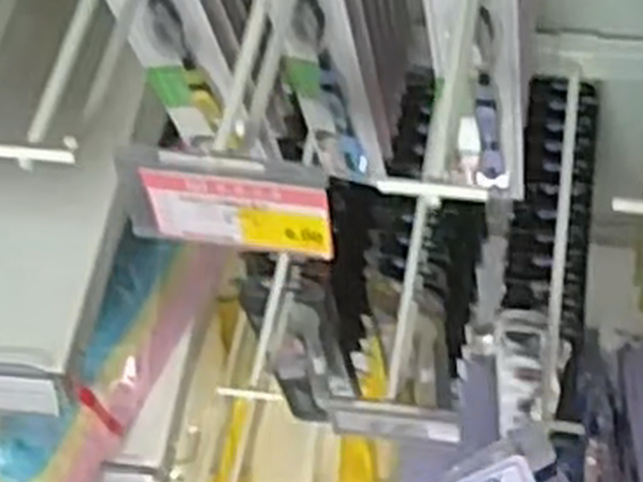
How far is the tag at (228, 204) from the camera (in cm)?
40.9
